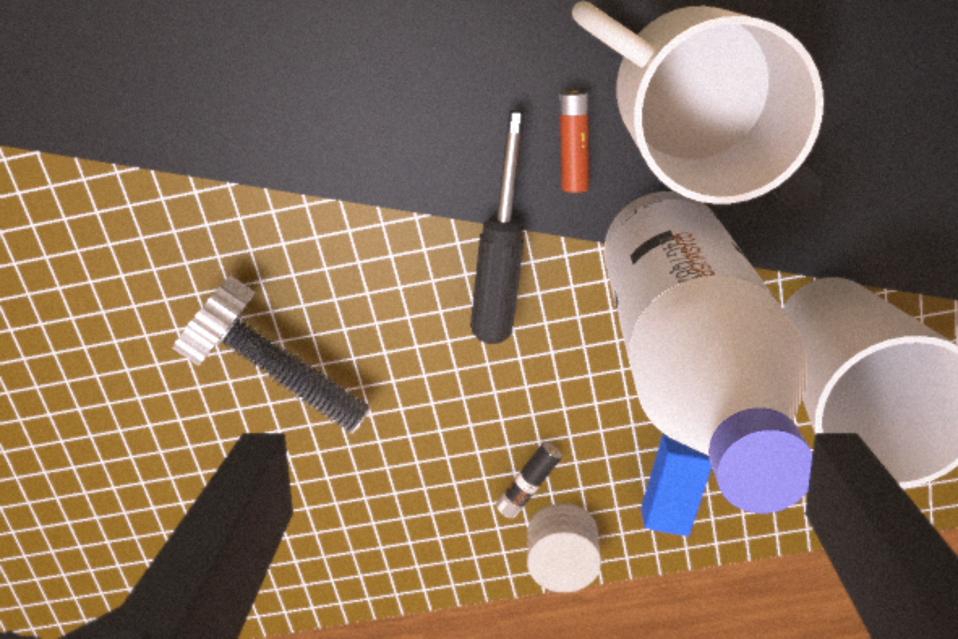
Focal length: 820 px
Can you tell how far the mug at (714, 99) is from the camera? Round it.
41 centimeters
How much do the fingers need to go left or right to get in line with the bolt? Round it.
left 14 centimeters
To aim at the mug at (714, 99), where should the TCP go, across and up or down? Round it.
right 9 centimeters and up 4 centimeters
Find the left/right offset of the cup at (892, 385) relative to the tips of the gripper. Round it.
right 19 centimeters
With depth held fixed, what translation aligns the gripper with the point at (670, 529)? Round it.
right 8 centimeters and down 21 centimeters
